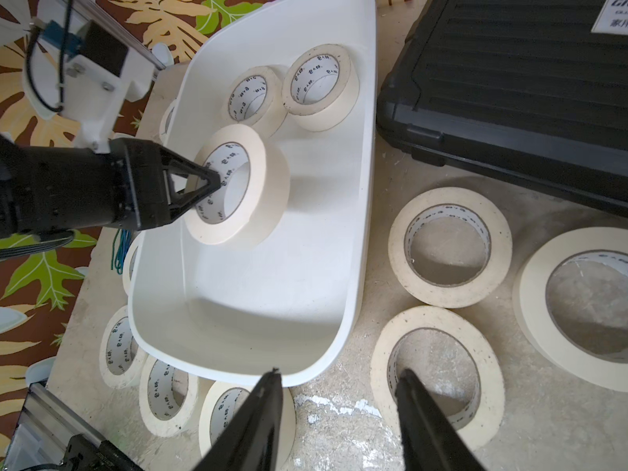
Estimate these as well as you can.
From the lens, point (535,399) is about 22.1 cm away.
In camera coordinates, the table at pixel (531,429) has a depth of 21.8 cm.
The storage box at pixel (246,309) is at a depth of 38.8 cm.
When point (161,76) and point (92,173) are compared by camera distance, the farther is point (161,76).
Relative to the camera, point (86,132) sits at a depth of 21.9 cm.
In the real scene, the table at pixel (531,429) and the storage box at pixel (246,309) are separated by 33.9 cm, point to point.
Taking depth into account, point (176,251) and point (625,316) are 52.8 cm apart.
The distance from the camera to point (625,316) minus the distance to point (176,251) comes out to -22.1 cm.
